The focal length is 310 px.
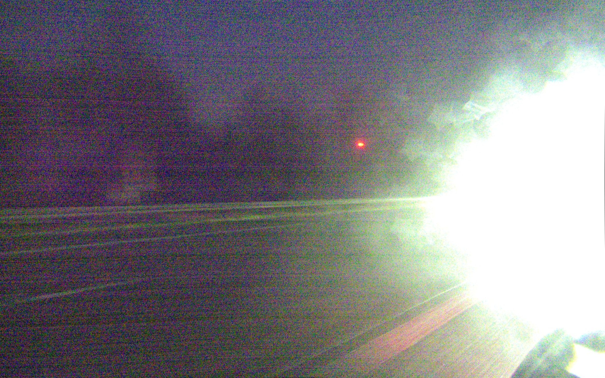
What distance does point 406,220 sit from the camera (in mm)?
13968

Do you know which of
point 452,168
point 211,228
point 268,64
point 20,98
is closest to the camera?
point 268,64

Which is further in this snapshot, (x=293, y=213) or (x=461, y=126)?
(x=461, y=126)

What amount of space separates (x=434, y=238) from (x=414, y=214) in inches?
320

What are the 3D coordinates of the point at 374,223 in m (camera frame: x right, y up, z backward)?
(3.06, -1.46, -12.56)

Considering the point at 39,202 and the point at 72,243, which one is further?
the point at 39,202

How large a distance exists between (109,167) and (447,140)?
1787 inches

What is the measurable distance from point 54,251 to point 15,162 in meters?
13.6

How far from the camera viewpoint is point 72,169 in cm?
1660

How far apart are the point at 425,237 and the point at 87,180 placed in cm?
1840

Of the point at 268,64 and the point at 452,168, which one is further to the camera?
the point at 452,168

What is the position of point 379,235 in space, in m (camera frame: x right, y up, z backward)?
(2.46, -1.45, -9.45)

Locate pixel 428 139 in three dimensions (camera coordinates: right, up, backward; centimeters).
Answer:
(2131, 722, -5128)

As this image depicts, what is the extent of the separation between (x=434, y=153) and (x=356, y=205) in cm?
2840

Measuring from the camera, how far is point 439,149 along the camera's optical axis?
148 ft

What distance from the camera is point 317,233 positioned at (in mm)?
9726

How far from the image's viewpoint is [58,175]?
1725 cm

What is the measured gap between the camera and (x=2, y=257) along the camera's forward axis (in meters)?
6.43

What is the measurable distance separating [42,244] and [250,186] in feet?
45.8

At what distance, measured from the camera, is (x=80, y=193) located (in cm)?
1685

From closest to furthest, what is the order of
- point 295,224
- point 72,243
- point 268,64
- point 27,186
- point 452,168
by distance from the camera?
point 268,64 < point 72,243 < point 295,224 < point 27,186 < point 452,168

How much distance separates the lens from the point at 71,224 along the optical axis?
10.6m

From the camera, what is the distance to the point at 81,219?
13.2 meters
